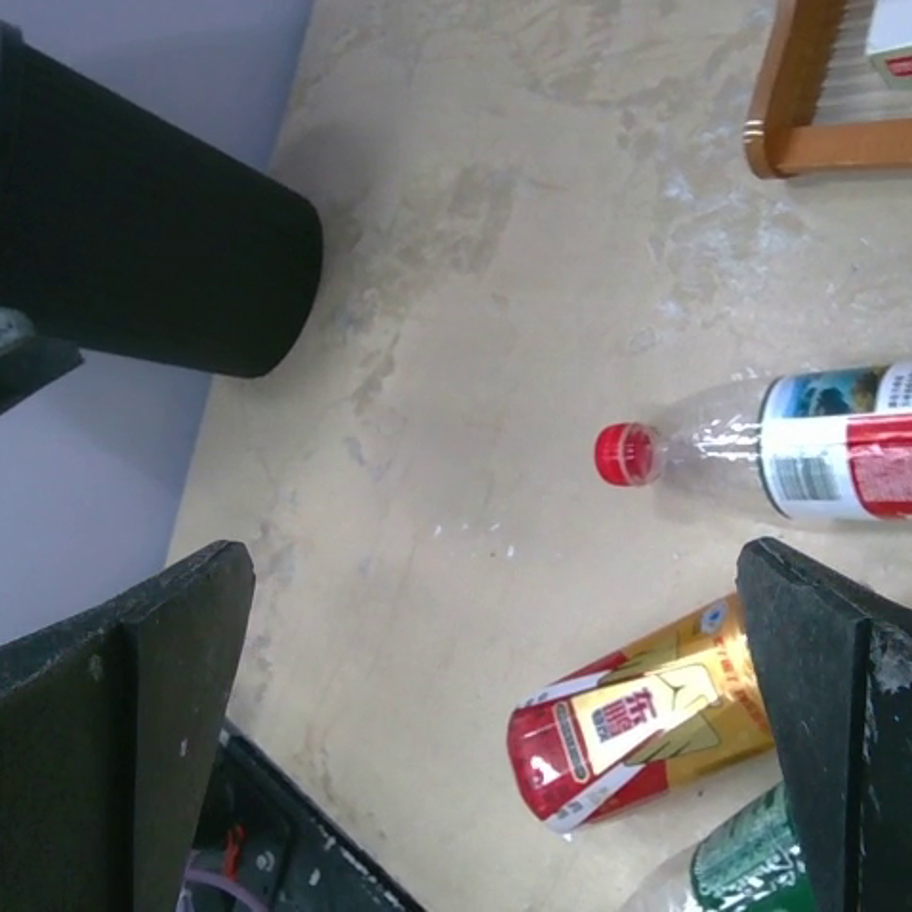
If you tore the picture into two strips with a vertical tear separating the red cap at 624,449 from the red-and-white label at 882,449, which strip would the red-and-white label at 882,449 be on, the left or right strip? right
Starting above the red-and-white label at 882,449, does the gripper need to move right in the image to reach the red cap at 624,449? no
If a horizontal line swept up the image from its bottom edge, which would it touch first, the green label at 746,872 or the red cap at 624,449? the green label
